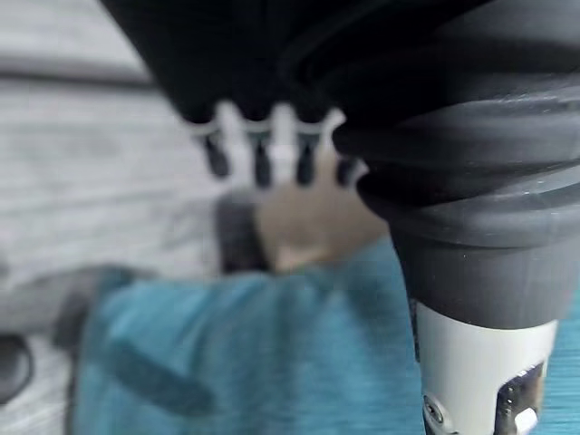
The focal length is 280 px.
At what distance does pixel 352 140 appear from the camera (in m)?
0.072

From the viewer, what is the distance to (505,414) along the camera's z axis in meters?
0.104

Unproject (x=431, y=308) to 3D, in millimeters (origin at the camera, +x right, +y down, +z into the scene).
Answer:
(43, 24, 89)

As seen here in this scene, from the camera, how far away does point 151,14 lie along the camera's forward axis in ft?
0.223

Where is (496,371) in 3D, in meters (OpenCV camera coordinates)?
(0.060, 0.042, 0.086)

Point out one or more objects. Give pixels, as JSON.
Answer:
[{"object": "blue fabric", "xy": [246, 353]}]

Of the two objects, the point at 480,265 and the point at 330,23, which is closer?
the point at 330,23

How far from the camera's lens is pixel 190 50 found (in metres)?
0.081

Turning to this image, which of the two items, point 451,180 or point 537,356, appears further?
point 537,356

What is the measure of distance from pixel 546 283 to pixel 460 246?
0.089 ft

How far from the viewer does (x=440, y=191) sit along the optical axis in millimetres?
66

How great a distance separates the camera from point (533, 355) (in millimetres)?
88

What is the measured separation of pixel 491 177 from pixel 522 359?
0.207ft

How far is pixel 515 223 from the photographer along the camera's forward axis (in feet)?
0.201

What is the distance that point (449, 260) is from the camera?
7.6 cm

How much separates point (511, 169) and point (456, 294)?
0.125ft
